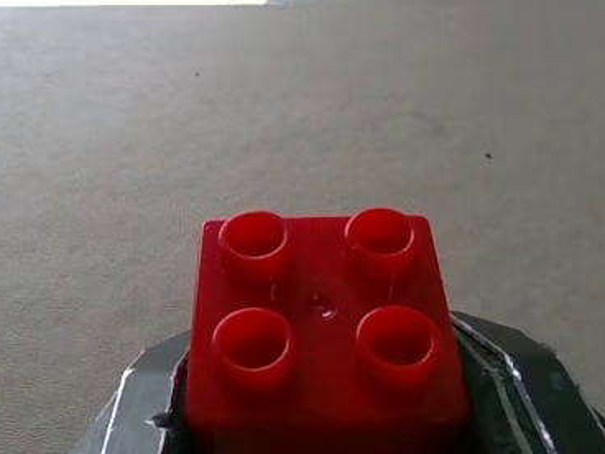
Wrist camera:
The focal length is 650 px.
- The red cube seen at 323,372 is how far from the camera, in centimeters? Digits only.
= 7.1
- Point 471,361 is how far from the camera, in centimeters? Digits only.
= 7.5
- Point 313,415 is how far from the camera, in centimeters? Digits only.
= 6.8
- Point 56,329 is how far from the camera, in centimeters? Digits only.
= 11.1
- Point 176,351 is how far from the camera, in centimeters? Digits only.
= 8.0
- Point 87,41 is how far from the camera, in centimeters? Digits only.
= 18.1
